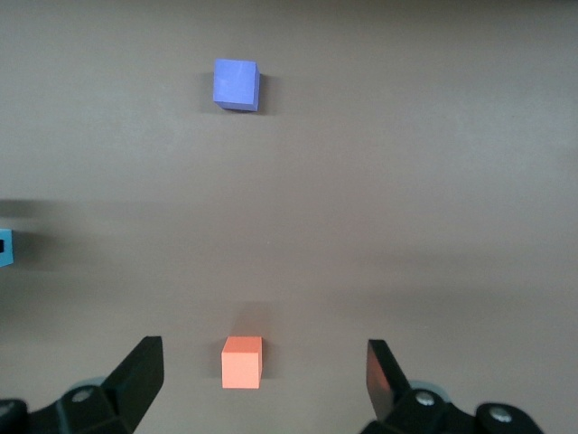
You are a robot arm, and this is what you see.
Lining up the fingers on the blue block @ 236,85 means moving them 65 millimetres left and 209 millimetres up.
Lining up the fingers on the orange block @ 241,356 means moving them 67 millimetres left and 212 millimetres down.
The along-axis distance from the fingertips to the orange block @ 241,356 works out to 385 millimetres.
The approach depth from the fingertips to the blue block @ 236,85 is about 362 millimetres.
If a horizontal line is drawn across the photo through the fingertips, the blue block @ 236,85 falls above it.
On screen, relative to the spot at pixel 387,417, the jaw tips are higher.
